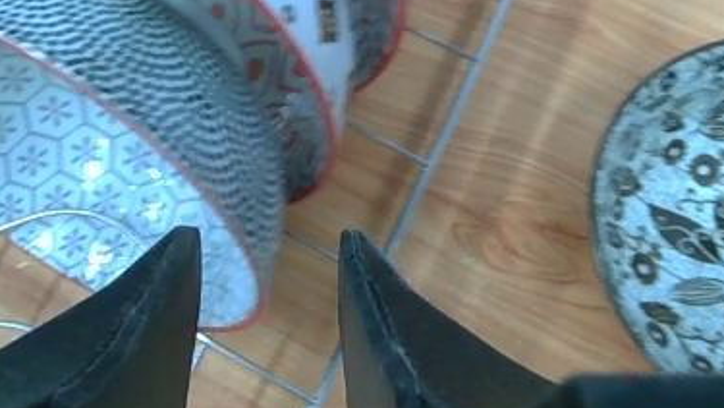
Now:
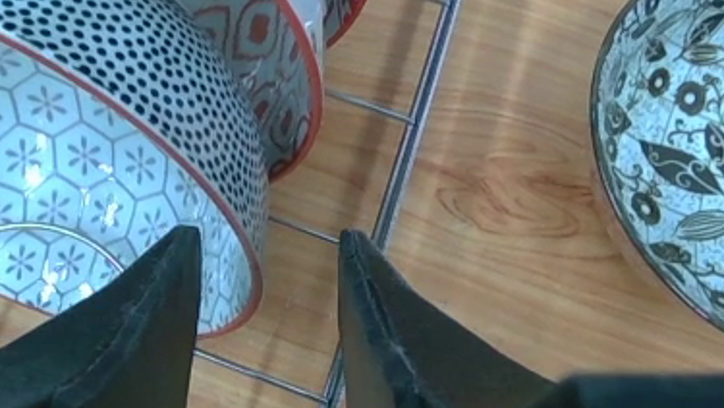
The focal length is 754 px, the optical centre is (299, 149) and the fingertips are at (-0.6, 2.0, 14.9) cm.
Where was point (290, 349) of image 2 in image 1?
[299, 350]
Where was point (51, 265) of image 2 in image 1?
[97, 249]
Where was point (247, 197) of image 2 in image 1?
[260, 225]
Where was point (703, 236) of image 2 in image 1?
[696, 302]
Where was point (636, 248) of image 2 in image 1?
[614, 307]
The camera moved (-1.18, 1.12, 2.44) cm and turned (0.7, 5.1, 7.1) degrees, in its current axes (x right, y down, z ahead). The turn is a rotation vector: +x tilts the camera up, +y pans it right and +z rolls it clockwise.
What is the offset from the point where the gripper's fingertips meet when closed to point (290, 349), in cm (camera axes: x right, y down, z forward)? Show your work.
Same point in image 1: (299, 350)
Lens distortion: small
Corrected for the turn = (299, 350) rotated by (-0.7, -5.1, -7.1) degrees = (257, 363)
Disparity in x = 257 − 290 = -33 px
Pixels from centre = 257 − 299 = -42 px
Depth = (focal length × move right − pixels from centre × move ahead) / disparity = (754 × (-1.18) − (-42) × 2.44) / (-33) = (-889.72 − (-102.48)) / (-33) = -787.24 / (-33) = 23.9 cm
Right of the camera = (x − centre x) × depth / focal length = (290 − 299) × 23.9 / 754 = -0.3 cm
Down from the camera = (y − centre y) × depth / focal length = (349 − 149) × 23.9 / 754 = 6.3 cm
Offset = (right, down, depth) − fingertips = (-0.3, 6.3, 23.9) − (-0.6, 2.0, 14.9) = (0.3, 4.3, 9.0) cm
Would closing now pinch that exact spot? no
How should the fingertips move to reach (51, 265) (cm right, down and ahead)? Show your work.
Same point in image 1: (97, 249)
Lens distortion: small
Corrected for the turn = (97, 249) rotated by (-0.7, -5.1, -7.1) degrees = (38, 290)
Disparity in y = 290 − 265 = 25 px
Pixels from centre = 290 − 149 = 141 px
Depth = (focal length × move down − pixels from centre × move ahead) / disparity = (754 × 1.12 − 141 × 2.44) / 25 = (844.48 − 344.04) / 25 = 500.44 / 25 = 20.0 cm
Right of the camera = (x − centre x) × depth / focal length = (51 − 299) × 20.0 / 754 = -6.6 cm
Down from the camera = (y − centre y) × depth / focal length = (265 − 149) × 20.0 / 754 = 3.1 cm
Offset = (right, down, depth) − fingertips = (-6.6, 3.1, 20.0) − (-0.6, 2.0, 14.9) = (-6.0, 1.1, 5.1) cm
Would closing now pinch that exact spot? no
